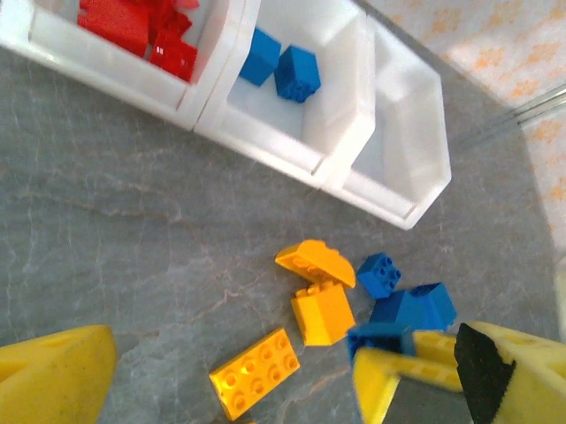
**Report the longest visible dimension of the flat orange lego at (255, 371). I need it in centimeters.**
It's 6.4 centimeters long.

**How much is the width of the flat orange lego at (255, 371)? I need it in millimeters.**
Looks like 34 millimeters.

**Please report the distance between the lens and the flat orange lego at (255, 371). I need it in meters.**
It's about 0.240 meters away.

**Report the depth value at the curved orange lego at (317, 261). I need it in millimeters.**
Maybe 274 millimeters.

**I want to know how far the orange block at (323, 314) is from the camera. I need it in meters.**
Depth: 0.263 meters.

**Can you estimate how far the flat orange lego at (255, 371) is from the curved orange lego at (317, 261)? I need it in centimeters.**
Around 9.2 centimeters.

